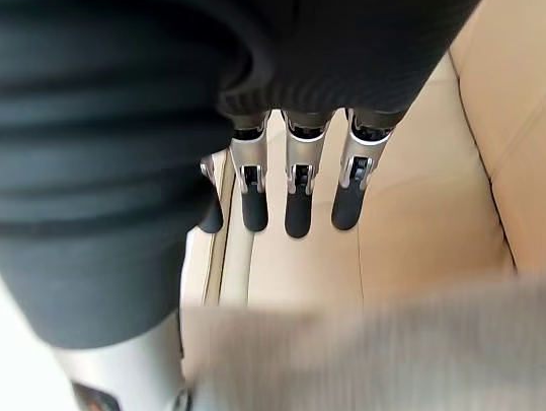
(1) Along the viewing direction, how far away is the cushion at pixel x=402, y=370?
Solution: 9.0 cm
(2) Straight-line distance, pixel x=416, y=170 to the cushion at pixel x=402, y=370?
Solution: 37.4 cm
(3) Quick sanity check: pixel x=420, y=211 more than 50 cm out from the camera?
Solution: no
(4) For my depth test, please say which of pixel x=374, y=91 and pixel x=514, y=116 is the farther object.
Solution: pixel x=514, y=116
